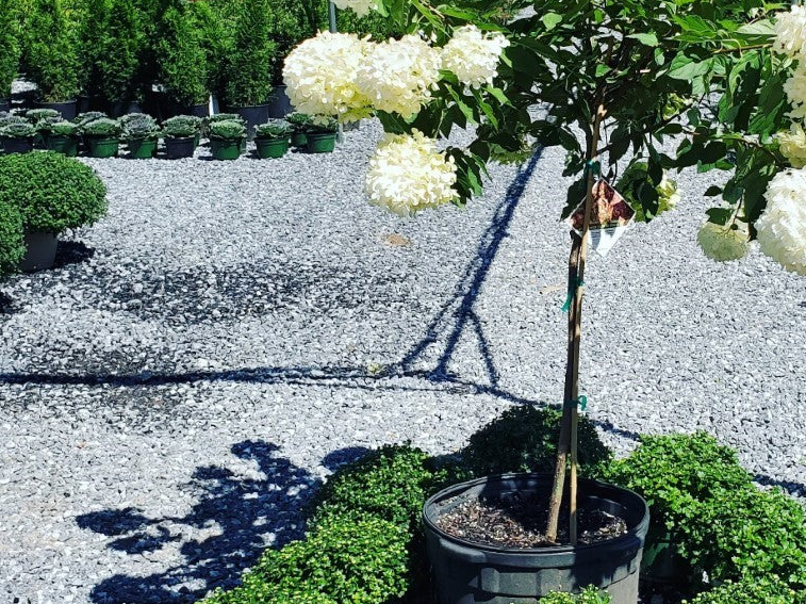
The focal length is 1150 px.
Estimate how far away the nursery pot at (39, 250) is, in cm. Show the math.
Edges: (39, 232), (39, 271)
Actual span: about 20.1 cm
Span in the image = 271 - 232 = 39 px
Distance from the camera = focal length * actual span / span in the image = 1150 * 20.1 / 39 = 592.7 cm
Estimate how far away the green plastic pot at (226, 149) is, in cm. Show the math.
Edges: (209, 148), (244, 148)
Actual span: about 27.3 cm
Span in the image = 244 - 209 = 35 px
Distance from the camera = focal length * actual span / span in the image = 1150 * 27.3 / 35 = 897.0 cm
